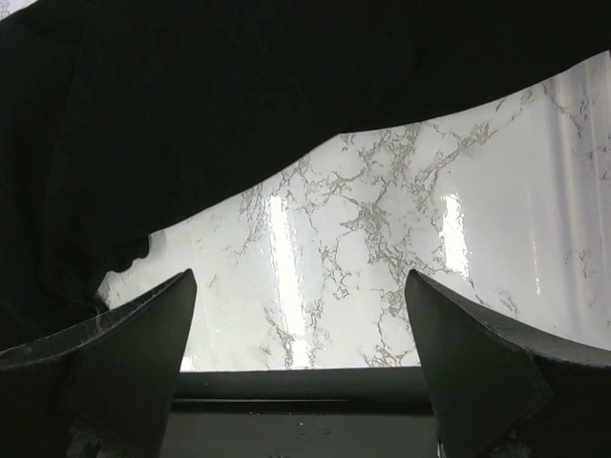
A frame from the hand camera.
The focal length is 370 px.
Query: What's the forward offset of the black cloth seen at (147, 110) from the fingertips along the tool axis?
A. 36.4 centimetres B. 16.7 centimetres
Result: B. 16.7 centimetres
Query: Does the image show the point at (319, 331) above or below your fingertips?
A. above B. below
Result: B. below
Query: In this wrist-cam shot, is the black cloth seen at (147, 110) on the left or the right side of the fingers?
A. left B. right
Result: A. left
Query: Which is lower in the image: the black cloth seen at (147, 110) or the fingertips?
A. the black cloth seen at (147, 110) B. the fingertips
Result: B. the fingertips
